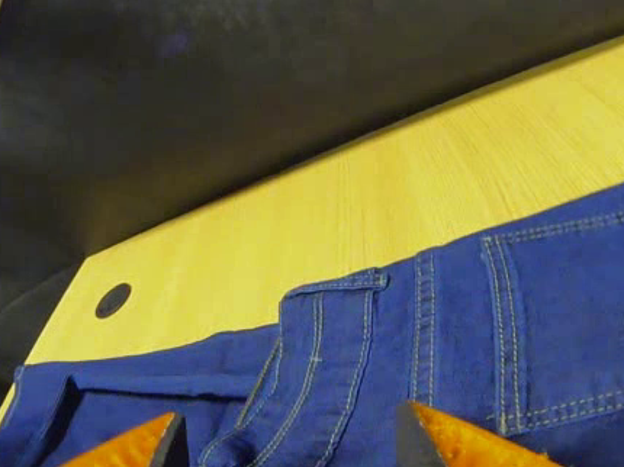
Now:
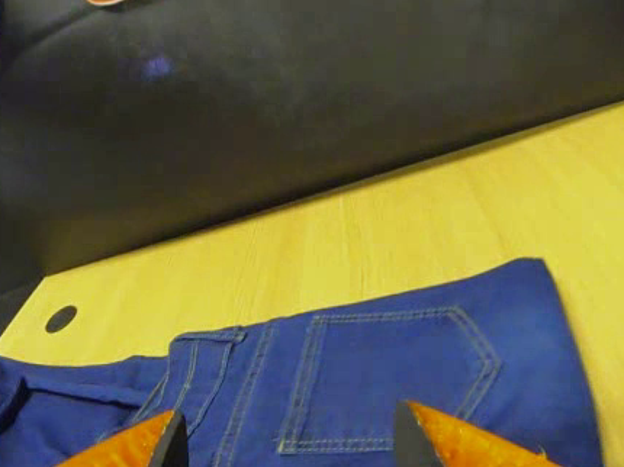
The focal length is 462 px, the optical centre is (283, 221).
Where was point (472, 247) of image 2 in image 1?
[622, 148]
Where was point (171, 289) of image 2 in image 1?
[247, 246]
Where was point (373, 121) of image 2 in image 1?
[467, 29]
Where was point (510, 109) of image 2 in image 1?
[603, 16]
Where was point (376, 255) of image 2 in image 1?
[513, 173]
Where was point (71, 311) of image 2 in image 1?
[125, 289]
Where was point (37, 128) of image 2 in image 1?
[65, 71]
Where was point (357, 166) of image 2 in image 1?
[453, 84]
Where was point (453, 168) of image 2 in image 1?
[561, 79]
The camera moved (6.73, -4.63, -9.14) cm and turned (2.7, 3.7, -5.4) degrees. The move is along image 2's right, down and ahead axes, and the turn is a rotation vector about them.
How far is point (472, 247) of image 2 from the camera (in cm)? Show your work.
Match in image 1: (622, 148)
Lens distortion: too large to triangulate
Depth ~ 37.0 cm
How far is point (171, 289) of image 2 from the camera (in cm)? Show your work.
Match in image 1: (247, 246)
Lens distortion: too large to triangulate
Depth ~ 50.5 cm
